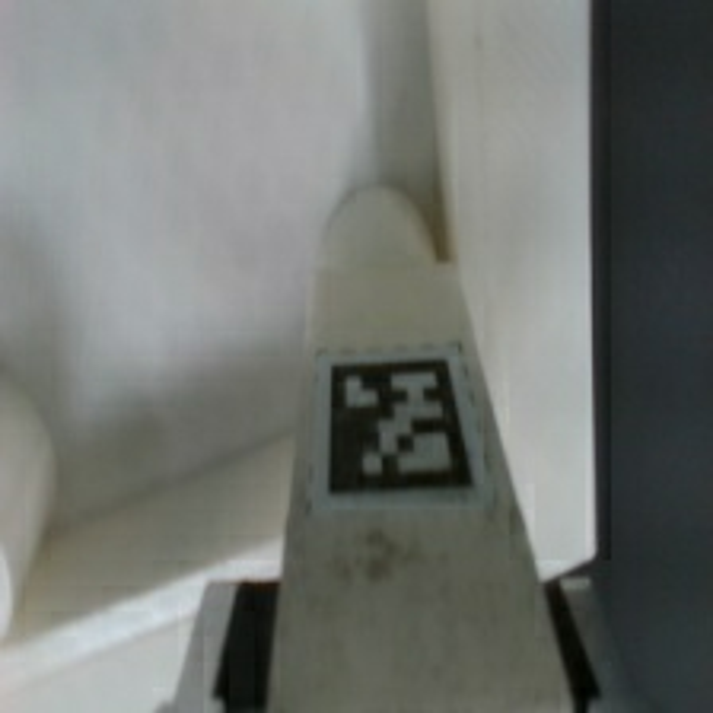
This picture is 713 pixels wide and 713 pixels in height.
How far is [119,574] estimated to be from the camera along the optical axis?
0.467 feet

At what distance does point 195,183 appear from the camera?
5.08 inches

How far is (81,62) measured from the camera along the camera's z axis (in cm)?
12.1

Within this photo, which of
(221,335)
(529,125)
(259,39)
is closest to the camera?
(529,125)

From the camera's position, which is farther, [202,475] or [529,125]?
[202,475]

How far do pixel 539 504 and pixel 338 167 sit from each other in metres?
0.07

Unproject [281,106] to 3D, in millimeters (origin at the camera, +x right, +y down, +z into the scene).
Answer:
(-20, -34, 124)

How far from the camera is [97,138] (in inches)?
4.95

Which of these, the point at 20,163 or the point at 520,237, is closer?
the point at 520,237

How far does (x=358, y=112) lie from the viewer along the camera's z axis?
4.91 inches

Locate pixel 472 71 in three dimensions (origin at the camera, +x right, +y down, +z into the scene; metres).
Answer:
(0.021, -0.030, 0.096)

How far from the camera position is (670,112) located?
5.01 inches

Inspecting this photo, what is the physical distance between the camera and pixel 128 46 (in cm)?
12.0

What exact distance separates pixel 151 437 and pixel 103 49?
2.45 inches

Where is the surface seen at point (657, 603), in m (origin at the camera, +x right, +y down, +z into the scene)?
(0.101, 0.048, 0.172)

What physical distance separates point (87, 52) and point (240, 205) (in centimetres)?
4.0

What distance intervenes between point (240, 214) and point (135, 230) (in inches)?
1.09

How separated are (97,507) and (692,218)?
0.583ft

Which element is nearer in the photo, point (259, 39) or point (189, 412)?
point (259, 39)

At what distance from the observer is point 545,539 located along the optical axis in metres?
0.13

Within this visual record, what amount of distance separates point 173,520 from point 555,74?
120mm

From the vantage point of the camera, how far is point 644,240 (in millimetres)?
137

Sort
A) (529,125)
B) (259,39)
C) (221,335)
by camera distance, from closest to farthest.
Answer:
(529,125)
(259,39)
(221,335)
